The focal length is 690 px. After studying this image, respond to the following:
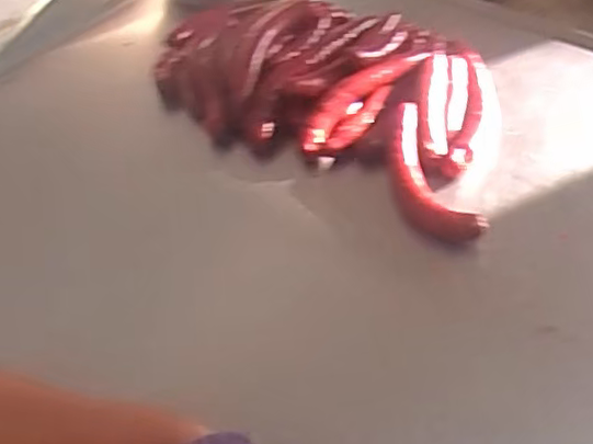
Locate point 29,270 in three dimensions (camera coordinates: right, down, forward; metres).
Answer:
(-0.396, 0.070, 1.149)

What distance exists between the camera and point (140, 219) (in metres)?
1.137

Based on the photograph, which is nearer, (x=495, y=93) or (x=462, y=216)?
(x=462, y=216)

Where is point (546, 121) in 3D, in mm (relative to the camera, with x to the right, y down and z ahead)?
(408, -165, 1071)

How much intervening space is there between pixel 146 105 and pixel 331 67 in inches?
12.86

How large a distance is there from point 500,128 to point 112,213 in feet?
2.061

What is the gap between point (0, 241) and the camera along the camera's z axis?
117.9 centimetres

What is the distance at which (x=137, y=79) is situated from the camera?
124.4 centimetres

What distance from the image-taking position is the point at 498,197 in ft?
3.113

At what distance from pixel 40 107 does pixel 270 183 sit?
0.462m

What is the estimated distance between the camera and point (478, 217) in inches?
34.82

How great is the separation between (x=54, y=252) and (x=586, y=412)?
2.692 ft

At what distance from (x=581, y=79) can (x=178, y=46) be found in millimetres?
685

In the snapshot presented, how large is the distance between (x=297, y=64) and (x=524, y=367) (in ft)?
1.946

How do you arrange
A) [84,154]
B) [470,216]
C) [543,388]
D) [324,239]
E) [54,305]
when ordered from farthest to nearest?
[84,154] → [54,305] → [324,239] → [470,216] → [543,388]

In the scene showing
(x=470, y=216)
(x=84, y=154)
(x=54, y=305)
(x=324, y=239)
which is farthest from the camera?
(x=84, y=154)

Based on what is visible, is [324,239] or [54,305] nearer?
[324,239]

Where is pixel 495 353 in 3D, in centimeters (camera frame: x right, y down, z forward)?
(24.0, 15.8, 80.9)

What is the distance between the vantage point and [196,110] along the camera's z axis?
3.824 ft

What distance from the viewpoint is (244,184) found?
1.079 metres

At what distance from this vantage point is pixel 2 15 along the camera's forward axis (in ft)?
4.273

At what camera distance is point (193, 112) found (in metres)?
1.165

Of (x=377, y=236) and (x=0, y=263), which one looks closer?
(x=377, y=236)
